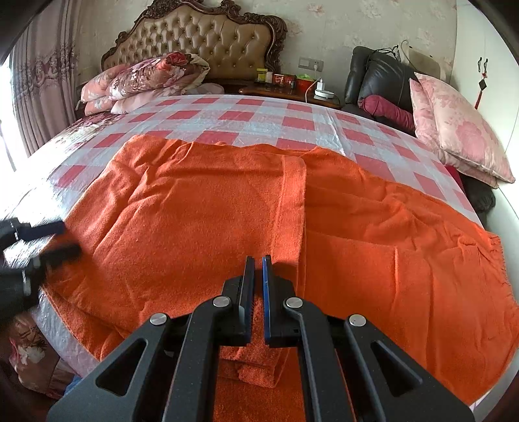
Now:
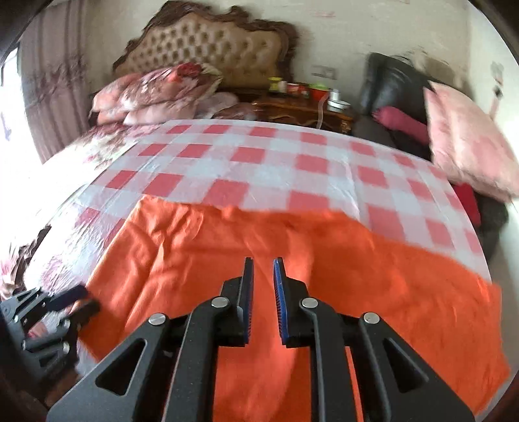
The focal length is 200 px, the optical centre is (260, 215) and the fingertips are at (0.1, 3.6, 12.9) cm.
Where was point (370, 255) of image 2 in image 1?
[364, 185]
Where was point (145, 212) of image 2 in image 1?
[130, 148]
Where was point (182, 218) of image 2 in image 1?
[170, 148]
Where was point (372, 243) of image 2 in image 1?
[365, 177]
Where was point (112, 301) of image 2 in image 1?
[84, 234]
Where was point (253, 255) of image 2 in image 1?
[245, 175]
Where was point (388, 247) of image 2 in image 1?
[381, 181]
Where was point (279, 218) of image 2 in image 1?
[270, 150]
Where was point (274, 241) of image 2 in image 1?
[267, 164]
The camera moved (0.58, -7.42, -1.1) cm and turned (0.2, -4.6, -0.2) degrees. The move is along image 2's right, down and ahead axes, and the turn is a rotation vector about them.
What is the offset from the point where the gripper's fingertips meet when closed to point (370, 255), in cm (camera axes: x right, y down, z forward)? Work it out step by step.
Match in image 1: (364, 185)
Lens distortion: too large to triangulate
Depth ~ 19.0 cm
Right of the camera ~ 11.9 cm
Down from the camera ~ 4.4 cm
From the fingertips = (right, down, depth) - fingertips = (11.9, 4.4, 19.0) - (0.1, 3.6, 12.9) = (11.8, 0.8, 6.1) cm
Is that point where the fingertips would close? no
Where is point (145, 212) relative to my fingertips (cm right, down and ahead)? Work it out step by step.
Match in image 1: (130, 148)
Lens distortion: too large to triangulate
Depth ~ 22.1 cm
Right of the camera ~ -14.4 cm
Down from the camera ~ -0.3 cm
From the fingertips = (right, down, depth) - fingertips = (-14.4, -0.3, 22.1) - (0.1, 3.6, 12.9) = (-14.5, -3.9, 9.2) cm
Is that point where the fingertips would close? no
